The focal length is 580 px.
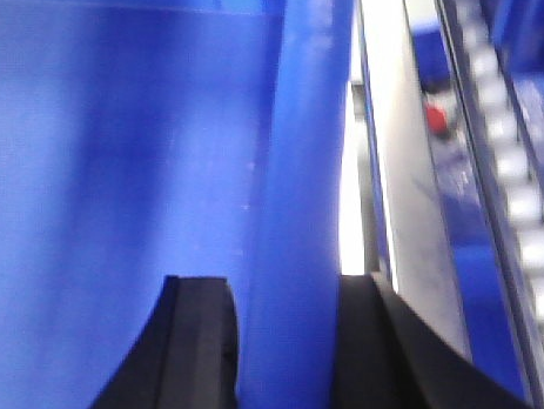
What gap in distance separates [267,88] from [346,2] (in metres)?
0.180

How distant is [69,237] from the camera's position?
284 millimetres

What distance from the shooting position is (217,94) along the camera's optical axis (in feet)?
1.008

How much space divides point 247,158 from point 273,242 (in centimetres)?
19.9

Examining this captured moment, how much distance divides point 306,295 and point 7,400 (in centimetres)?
21.4

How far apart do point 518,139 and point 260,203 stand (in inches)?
10.33

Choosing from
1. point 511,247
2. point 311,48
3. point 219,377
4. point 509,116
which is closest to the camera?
point 219,377

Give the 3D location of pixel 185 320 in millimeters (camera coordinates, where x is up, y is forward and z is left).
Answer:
(-19, 98, 14)

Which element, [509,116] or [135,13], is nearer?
[135,13]

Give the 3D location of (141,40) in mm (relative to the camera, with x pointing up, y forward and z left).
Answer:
(92, 317, 73)

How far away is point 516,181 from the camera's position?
1.427ft

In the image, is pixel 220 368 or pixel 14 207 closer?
pixel 220 368

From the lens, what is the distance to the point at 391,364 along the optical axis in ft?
0.298

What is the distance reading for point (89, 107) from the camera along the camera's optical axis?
0.305 m

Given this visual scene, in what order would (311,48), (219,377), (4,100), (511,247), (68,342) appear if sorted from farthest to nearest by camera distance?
(511,247), (4,100), (68,342), (311,48), (219,377)

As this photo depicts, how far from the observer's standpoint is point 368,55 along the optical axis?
43.7 centimetres

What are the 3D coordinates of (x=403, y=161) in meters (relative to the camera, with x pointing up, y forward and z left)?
(0.030, 0.397, -0.090)

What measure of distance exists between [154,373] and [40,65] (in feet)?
0.888

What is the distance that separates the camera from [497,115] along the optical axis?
47.4 cm

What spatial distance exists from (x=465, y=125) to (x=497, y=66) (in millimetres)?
71

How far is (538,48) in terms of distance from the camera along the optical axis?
1.441 ft

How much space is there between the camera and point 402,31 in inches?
18.79
